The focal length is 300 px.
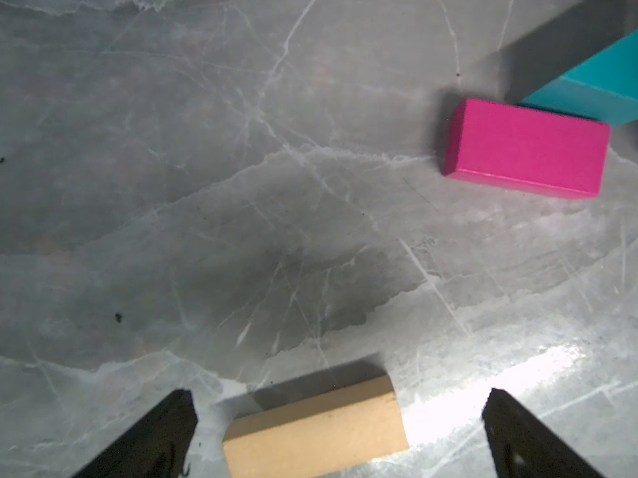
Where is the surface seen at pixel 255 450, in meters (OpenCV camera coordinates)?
(-0.026, 0.084, 0.133)

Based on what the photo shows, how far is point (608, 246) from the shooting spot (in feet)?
0.420

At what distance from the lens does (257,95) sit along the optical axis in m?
0.140

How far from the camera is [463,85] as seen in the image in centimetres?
13.1

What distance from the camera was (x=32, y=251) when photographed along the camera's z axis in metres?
0.151

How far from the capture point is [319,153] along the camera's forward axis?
0.138m

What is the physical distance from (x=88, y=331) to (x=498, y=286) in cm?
18.9

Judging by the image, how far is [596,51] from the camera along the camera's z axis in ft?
0.411

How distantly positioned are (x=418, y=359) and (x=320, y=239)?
0.069 metres

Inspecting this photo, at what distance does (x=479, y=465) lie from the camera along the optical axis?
138 mm

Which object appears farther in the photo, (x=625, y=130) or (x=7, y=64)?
(x=7, y=64)

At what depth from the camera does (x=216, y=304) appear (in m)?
0.145

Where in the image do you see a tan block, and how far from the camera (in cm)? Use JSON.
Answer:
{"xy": [314, 438], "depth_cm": 13.0}

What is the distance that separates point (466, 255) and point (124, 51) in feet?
0.582

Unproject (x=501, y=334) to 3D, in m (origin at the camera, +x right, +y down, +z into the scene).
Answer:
(0.084, 0.041, 0.133)

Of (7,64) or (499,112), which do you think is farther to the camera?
(7,64)

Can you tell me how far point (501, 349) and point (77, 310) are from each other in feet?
0.640
